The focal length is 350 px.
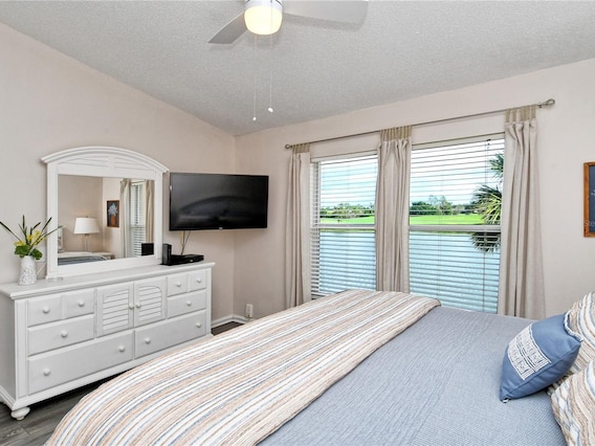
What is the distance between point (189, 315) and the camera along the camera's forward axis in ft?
11.1

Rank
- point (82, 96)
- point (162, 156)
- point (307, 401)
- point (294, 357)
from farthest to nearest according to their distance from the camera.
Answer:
point (162, 156), point (82, 96), point (294, 357), point (307, 401)

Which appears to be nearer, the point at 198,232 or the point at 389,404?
the point at 389,404

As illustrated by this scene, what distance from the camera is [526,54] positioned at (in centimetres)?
247

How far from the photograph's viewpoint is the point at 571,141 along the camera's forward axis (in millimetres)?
2546

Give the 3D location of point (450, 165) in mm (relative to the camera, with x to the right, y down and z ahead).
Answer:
(1298, -484, 3057)

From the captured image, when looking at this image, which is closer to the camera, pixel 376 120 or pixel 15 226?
pixel 15 226

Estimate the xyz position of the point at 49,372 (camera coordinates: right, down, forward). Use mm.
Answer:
(-1723, 1037, 2410)

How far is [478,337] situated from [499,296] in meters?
1.16

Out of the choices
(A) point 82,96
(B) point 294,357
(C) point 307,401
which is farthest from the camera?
(A) point 82,96

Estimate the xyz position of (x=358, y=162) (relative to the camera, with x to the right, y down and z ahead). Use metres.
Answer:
(0.61, -0.61, 3.60)

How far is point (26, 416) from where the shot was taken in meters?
2.32

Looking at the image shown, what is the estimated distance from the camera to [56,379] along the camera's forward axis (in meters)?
2.44

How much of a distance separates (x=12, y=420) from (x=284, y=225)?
281cm

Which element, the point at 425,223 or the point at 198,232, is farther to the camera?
the point at 198,232

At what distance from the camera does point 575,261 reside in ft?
8.31

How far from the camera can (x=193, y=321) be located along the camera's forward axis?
340 cm

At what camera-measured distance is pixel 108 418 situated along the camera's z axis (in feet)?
3.41

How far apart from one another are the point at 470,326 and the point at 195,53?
106 inches

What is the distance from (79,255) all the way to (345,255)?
246 cm

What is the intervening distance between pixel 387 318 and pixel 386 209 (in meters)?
1.54

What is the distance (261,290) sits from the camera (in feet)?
14.0

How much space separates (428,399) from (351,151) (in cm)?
275
